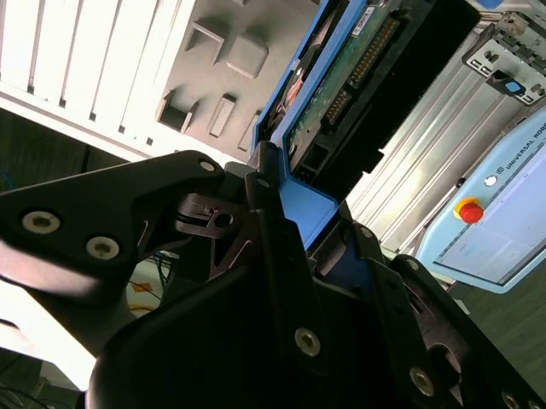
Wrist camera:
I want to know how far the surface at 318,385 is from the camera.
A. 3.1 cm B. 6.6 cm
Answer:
B
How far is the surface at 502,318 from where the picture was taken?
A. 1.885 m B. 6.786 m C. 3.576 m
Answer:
A
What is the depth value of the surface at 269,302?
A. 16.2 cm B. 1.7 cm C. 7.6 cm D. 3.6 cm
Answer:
C
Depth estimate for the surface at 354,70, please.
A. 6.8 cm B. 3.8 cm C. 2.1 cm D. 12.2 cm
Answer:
D
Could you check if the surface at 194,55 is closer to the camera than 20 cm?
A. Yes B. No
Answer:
B
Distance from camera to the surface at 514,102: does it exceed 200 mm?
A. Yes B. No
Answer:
A
